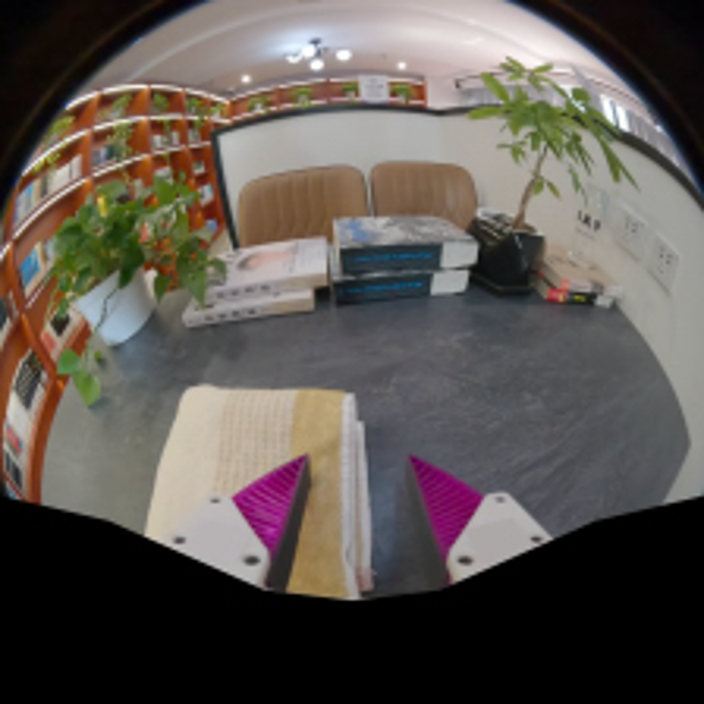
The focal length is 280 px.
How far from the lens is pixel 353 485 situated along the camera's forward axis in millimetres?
181

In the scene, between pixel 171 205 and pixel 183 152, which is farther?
pixel 183 152

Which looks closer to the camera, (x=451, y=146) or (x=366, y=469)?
(x=366, y=469)

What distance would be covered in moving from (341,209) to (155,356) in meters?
0.682

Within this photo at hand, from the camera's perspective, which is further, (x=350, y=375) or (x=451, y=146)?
(x=451, y=146)

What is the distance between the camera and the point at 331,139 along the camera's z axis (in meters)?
1.050

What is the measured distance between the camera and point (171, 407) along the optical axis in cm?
27.7

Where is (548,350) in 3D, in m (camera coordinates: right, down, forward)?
(0.267, -0.001, 0.305)

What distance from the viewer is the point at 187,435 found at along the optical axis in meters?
0.200

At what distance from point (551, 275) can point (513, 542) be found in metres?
0.468

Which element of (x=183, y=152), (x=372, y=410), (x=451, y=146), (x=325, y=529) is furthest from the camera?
(x=183, y=152)

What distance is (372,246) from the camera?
0.350 metres

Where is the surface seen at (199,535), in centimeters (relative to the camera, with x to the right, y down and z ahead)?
(-5.3, 6.4, 6.6)

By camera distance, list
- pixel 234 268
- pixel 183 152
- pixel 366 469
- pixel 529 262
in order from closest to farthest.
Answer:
pixel 366 469, pixel 529 262, pixel 234 268, pixel 183 152

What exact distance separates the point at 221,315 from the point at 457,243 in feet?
1.197

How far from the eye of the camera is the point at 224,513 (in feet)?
0.275

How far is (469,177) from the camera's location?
0.824m

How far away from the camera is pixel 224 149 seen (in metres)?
0.990

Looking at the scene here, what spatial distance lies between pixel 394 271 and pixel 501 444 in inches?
10.42

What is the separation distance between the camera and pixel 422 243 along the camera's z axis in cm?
35.3

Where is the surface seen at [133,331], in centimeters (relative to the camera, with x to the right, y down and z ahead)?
(-41.4, -3.7, 39.3)

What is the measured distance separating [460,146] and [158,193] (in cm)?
122.9

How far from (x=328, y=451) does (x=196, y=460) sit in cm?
11.1
